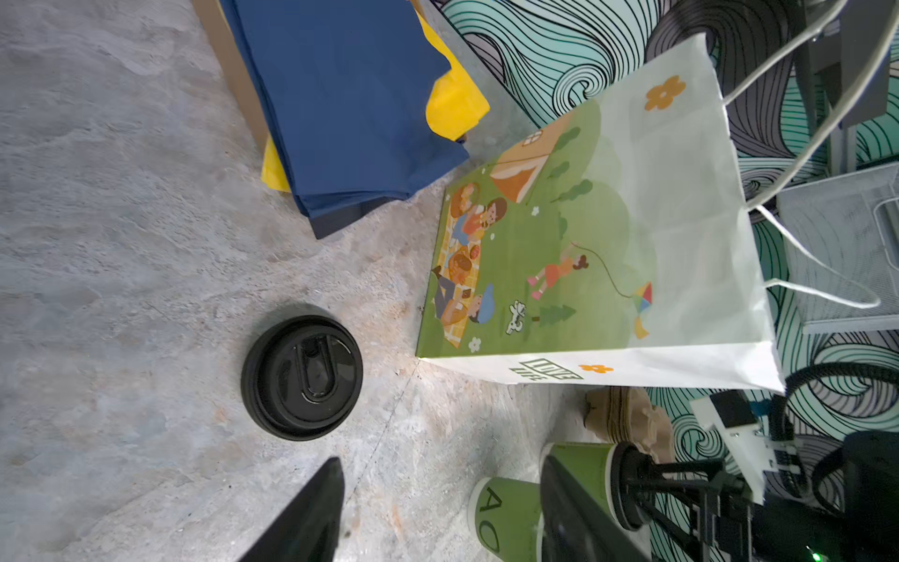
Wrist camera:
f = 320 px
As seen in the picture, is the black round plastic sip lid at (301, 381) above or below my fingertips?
above
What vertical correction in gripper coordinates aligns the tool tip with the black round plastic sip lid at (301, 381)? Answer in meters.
0.072 down
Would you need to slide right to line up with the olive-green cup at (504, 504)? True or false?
true
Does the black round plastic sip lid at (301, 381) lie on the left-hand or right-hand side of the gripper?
left
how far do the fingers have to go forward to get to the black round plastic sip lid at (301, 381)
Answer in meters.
0.118
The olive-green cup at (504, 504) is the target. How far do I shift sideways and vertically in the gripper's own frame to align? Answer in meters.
0.064 right; 0.235 down
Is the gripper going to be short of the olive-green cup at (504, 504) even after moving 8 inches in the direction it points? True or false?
false
